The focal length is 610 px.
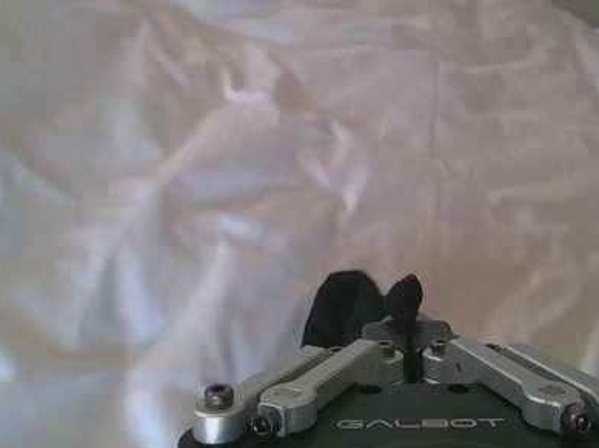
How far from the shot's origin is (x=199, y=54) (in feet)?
1.798

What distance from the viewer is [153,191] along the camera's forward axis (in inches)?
15.29

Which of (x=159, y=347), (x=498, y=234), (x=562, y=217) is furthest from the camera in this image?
(x=562, y=217)

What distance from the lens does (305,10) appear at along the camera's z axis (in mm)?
719

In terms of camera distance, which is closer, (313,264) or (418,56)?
(313,264)

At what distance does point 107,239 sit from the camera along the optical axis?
0.353m

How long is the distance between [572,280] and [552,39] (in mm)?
779

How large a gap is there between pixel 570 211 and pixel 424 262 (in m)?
0.266

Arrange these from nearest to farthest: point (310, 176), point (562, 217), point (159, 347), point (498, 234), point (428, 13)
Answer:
point (159, 347) < point (310, 176) < point (498, 234) < point (562, 217) < point (428, 13)

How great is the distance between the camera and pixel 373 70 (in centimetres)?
66.3

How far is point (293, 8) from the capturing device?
71.0 centimetres

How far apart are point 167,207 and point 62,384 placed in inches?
5.03

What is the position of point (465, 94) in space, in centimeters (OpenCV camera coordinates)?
(20.3, -15.8, 72.0)

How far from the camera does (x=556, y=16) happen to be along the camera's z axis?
1.389 metres

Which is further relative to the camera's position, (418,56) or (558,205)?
(418,56)

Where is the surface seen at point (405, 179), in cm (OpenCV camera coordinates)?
(9.2, -3.9, 51.9)

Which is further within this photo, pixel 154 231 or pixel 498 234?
pixel 498 234

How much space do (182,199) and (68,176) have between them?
2.64 inches

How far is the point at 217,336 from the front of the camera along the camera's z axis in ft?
1.118

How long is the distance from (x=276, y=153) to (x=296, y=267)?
0.108 metres

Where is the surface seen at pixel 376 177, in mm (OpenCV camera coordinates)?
(65, -39, 503)

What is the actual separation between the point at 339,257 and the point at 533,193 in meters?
0.300

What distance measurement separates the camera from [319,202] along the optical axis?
0.455 meters
